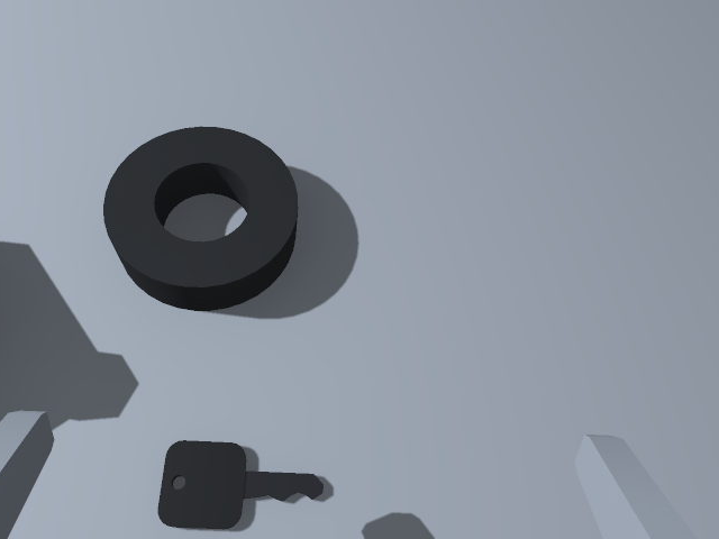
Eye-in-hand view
Please tell me whether the spot at 497,6 or the spot at 449,322 is farther from the camera. Answer in a sentence.
Answer: The farther one is the spot at 497,6.
What's the camera depth reading for the key at 220,485 in m? Answer in a sentence.
Answer: The key at 220,485 sits about 0.165 m away.
The spot at 248,368 and the key at 220,485: distance in m? Tell me briefly.
Answer: approx 0.037 m
Give me the depth of the spot at 147,401. (in m) Answer in a sentence.
Answer: Its depth is about 0.176 m.
Is the spot at 161,528 at less than 0.12 m from the camera? Answer yes or no.
Answer: No
Relative to the camera, is the spot at 248,368 nearer than the spot at 280,103? Answer yes or no.
Answer: Yes
Compute the depth of the spot at 581,265 in camera coordinates. (in m) Tell me briefly.
Answer: Maybe 0.222 m.
What's the 3D distance the spot at 147,401 to the spot at 449,322 in m? Tell me briefly.
Answer: 0.105 m or so.
